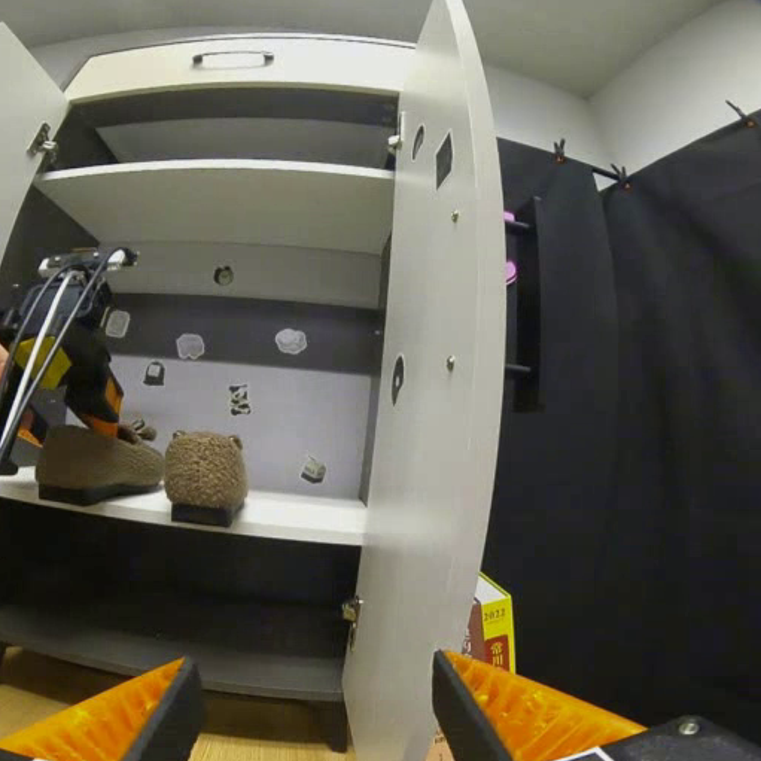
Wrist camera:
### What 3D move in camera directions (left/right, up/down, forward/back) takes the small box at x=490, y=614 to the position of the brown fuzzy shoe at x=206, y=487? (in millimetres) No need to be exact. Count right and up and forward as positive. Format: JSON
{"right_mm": -275, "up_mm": 158, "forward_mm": -35}

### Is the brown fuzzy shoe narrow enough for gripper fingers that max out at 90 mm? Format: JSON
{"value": true}

